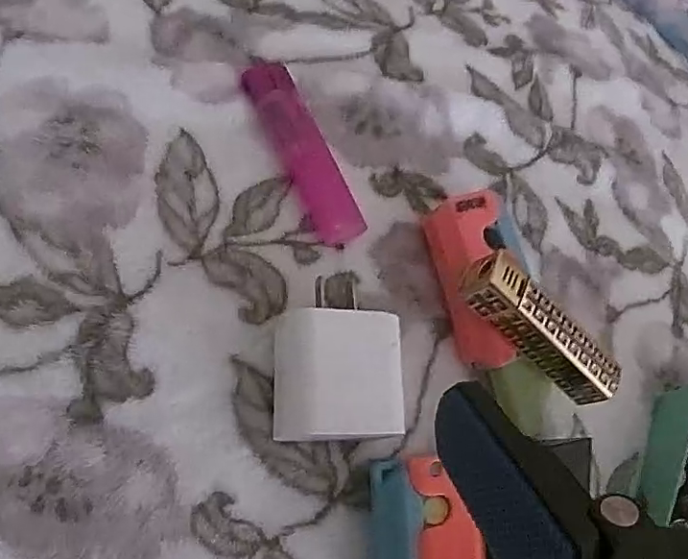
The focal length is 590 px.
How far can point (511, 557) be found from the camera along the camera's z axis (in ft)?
0.30

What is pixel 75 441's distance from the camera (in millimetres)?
176

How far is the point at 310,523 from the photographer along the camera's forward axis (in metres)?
0.20

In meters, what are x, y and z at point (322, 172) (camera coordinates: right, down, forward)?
(-0.008, -0.042, 0.230)

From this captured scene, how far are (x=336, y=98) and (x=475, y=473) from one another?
0.19 m

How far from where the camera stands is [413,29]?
0.942 ft

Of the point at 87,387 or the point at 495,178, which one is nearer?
the point at 87,387

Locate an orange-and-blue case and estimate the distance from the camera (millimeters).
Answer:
(427, 546), 190 millimeters

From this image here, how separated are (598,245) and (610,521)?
0.764 feet

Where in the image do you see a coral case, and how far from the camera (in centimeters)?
[470, 274], 21.7 centimeters

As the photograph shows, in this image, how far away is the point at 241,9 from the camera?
0.831ft

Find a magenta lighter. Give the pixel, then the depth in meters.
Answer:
(302, 158), 0.229 meters

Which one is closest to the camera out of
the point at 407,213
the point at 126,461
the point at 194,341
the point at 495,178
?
the point at 126,461

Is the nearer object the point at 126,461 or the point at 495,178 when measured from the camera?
the point at 126,461

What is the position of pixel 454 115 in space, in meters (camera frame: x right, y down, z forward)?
(0.055, -0.075, 0.271)

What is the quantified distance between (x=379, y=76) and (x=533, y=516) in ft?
0.73

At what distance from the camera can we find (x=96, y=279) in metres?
0.19

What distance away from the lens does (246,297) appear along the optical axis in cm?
21.3

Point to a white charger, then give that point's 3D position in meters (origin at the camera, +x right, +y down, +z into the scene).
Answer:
[338, 375], at (-0.001, 0.031, 0.190)

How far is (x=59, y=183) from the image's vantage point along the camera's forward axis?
0.649 feet

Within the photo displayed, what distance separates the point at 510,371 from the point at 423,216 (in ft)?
0.24

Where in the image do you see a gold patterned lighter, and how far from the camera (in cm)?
(542,329), 20.9 cm
